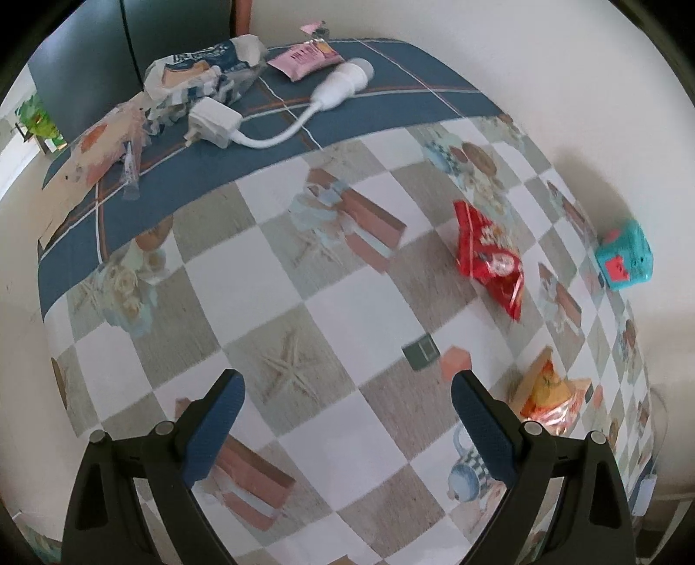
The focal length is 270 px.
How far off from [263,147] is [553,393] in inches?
12.29

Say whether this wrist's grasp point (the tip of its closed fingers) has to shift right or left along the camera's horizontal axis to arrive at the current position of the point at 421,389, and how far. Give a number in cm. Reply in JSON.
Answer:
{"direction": "right", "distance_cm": 5.2}

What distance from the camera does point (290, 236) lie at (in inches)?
7.23

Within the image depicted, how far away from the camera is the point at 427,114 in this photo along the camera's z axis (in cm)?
26.1

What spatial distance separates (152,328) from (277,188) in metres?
0.14

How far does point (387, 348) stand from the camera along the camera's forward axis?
17.5 centimetres

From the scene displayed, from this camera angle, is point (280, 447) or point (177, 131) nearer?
point (280, 447)

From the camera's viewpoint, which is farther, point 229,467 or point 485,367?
point 485,367

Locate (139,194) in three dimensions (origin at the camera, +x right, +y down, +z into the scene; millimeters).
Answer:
(-182, -91, 169)

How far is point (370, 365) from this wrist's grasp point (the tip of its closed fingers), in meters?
0.04

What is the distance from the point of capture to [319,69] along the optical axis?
0.832 ft

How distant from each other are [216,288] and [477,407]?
16.3 centimetres

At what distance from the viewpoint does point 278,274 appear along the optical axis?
0.17 metres

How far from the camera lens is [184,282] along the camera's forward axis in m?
0.16

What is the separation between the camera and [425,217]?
0.21 meters

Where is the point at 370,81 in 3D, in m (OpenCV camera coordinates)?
(0.031, -0.285, 0.264)

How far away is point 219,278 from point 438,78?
0.45m

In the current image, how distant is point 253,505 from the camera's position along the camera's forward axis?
0.420ft

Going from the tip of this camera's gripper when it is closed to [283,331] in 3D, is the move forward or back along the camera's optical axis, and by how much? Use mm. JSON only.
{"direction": "forward", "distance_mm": 35}

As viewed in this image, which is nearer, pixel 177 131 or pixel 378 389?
pixel 378 389

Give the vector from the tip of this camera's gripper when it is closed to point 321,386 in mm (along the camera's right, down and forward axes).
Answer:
(-16, 20, 30)

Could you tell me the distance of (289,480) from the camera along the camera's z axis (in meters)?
0.14

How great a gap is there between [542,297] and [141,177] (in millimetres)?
406

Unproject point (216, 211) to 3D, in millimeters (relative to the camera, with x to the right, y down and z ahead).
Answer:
(-98, -66, 178)

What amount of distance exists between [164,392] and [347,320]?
0.441 feet
